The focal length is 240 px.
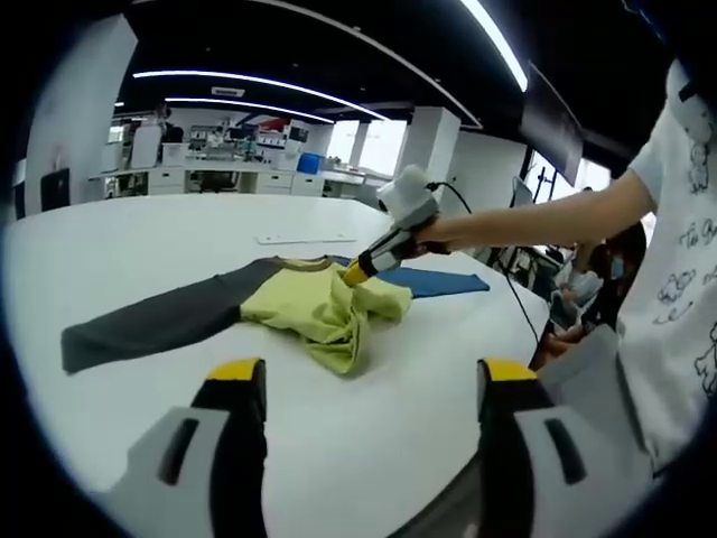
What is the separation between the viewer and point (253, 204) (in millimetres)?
849

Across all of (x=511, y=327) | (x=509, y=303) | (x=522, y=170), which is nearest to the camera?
(x=511, y=327)

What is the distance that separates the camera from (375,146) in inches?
221.07

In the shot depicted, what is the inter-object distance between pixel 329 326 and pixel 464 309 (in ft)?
1.08

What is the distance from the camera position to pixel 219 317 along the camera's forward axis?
0.903 ft

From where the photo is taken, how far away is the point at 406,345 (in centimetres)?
33.9

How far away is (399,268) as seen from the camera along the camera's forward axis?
61.0cm

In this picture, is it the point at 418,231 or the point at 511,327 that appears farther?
the point at 511,327

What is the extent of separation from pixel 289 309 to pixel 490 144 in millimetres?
5759

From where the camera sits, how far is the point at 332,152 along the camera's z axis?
5951mm

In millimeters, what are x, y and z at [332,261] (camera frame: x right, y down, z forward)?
(-80, -1, 522)

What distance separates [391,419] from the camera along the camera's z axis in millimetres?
215

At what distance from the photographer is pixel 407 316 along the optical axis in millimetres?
414

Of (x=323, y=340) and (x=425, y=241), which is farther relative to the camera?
(x=425, y=241)

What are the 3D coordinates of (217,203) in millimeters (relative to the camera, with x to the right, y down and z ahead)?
(-586, -228, 765)

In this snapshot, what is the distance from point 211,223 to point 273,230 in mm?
200

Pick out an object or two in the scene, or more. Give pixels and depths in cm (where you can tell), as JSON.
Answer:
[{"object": "shirt", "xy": [443, 283], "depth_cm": 58.9}, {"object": "garment", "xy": [308, 308], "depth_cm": 29.4}, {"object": "white table", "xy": [134, 241]}]

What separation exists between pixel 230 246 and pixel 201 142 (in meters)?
6.03
